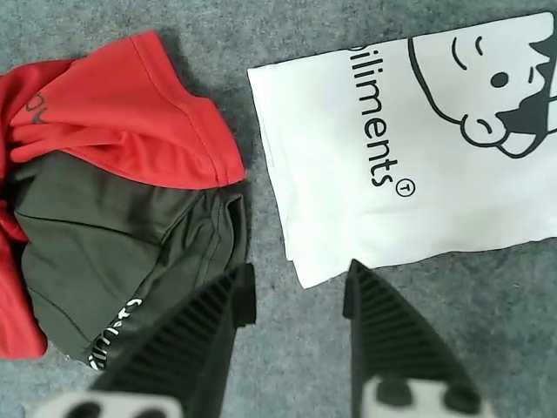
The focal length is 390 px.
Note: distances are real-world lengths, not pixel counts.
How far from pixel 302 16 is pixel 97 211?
181 mm

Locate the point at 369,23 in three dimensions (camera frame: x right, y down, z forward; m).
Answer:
(0.060, -0.121, 0.256)

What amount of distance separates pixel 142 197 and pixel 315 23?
0.525ft

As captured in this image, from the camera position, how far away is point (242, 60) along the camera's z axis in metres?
0.265

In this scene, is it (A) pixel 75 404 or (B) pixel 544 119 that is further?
(B) pixel 544 119

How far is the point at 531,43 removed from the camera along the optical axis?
246 millimetres

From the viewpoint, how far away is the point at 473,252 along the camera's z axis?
258 millimetres

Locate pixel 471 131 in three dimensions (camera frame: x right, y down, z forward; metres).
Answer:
(0.125, -0.050, 0.253)

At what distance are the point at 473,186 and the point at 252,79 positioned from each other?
0.160 metres

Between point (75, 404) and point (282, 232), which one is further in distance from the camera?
point (282, 232)

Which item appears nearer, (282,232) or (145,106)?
(145,106)

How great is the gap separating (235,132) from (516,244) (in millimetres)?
198

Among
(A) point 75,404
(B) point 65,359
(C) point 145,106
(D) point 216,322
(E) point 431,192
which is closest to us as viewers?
(A) point 75,404

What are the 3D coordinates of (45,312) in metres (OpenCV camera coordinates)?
(-0.150, 0.066, 0.256)

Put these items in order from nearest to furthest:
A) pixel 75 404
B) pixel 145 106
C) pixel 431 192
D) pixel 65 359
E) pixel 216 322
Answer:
pixel 75 404 < pixel 216 322 < pixel 145 106 < pixel 431 192 < pixel 65 359

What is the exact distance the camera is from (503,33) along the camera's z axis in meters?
0.247

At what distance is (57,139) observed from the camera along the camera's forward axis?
0.227 metres

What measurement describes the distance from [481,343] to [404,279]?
0.214 feet

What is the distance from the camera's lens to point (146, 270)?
25.7 centimetres

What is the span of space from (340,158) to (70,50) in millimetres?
204

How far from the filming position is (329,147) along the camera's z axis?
260mm

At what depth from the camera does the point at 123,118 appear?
222mm

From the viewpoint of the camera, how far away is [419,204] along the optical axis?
10.08 inches
